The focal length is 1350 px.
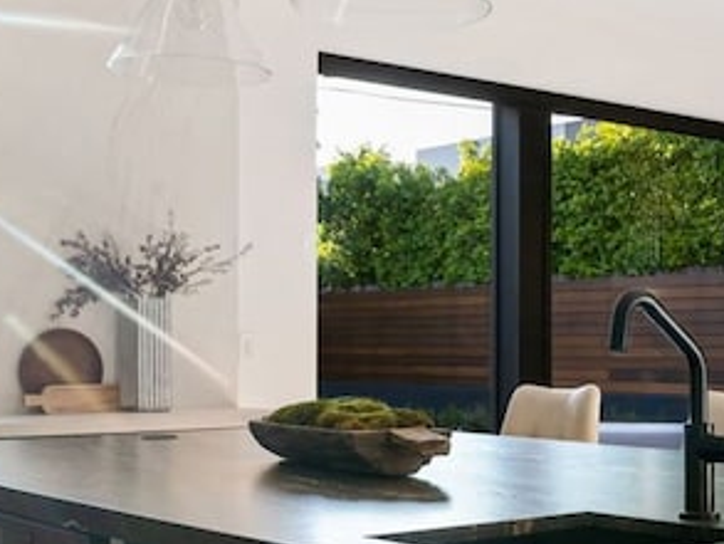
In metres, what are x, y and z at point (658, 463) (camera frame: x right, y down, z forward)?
(0.52, 0.34, 2.32)

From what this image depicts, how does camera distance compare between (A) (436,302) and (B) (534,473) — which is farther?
(A) (436,302)

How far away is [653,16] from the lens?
6.13 m

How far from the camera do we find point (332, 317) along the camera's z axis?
5.73 meters

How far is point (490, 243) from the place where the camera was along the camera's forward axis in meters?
6.14

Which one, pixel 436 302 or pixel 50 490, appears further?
pixel 436 302

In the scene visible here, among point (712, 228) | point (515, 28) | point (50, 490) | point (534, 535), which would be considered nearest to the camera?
point (534, 535)

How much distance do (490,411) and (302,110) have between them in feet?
5.57

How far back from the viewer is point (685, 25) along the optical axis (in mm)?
6299

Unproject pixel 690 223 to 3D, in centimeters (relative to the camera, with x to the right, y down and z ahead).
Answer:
(178, -27, 719)

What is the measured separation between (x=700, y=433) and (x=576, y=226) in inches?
197

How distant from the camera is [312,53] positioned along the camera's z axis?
209 inches

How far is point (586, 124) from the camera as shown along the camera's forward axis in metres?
6.52

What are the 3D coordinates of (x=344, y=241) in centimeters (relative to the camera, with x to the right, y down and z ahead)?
(-7, -13, 575)

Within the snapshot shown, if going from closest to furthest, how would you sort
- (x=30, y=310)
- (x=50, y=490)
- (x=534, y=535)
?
(x=534, y=535) → (x=50, y=490) → (x=30, y=310)

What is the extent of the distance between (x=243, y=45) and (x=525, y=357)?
300cm

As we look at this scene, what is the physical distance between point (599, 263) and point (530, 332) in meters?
0.80

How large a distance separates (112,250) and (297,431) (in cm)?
263

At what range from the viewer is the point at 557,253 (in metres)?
6.39

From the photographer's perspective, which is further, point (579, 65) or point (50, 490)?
point (579, 65)

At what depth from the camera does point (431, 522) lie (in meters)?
1.61

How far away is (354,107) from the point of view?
571cm

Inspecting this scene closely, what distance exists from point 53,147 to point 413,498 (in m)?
3.14
